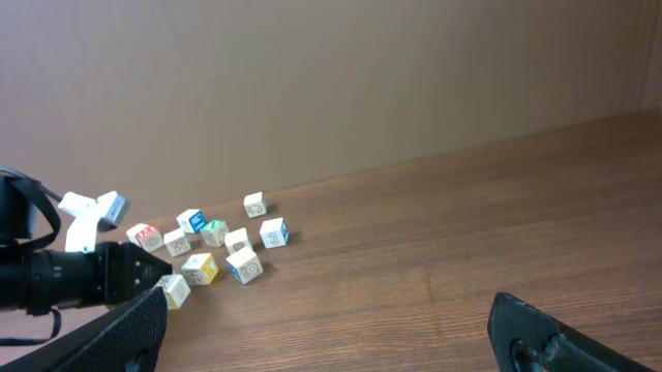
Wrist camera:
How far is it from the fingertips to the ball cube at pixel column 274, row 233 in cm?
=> 37.0cm
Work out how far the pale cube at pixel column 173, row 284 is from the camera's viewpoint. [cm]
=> 39.6cm
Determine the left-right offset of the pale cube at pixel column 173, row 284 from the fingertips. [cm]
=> 18.5cm left
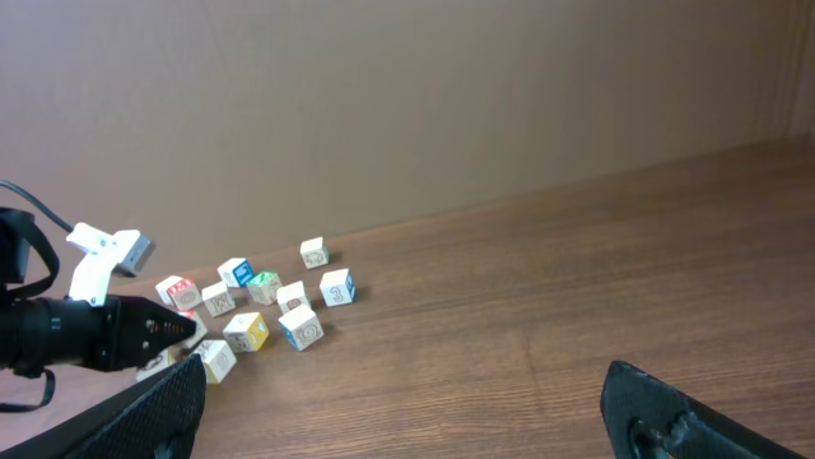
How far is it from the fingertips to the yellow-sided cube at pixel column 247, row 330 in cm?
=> 36.7cm
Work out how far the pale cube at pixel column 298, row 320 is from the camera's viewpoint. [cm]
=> 40.7cm
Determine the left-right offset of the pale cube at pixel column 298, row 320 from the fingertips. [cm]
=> 10.5cm left
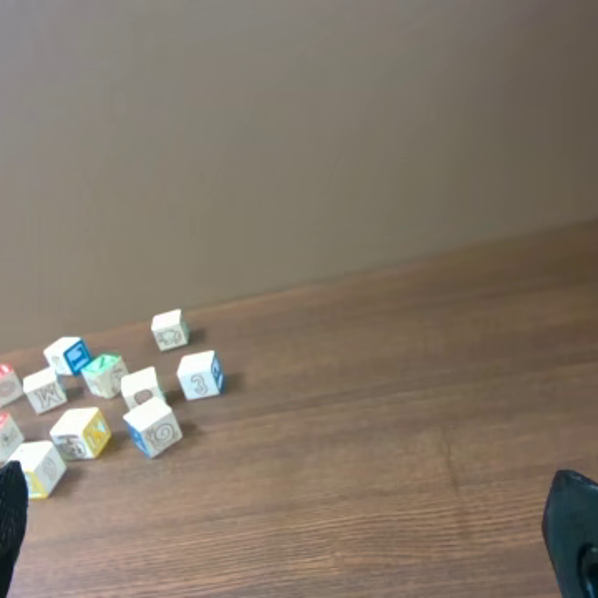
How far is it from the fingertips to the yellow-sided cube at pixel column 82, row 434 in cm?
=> 36.7cm
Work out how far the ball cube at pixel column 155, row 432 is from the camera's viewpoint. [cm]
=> 40.7cm
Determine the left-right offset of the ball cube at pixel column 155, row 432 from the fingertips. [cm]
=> 10.0cm left
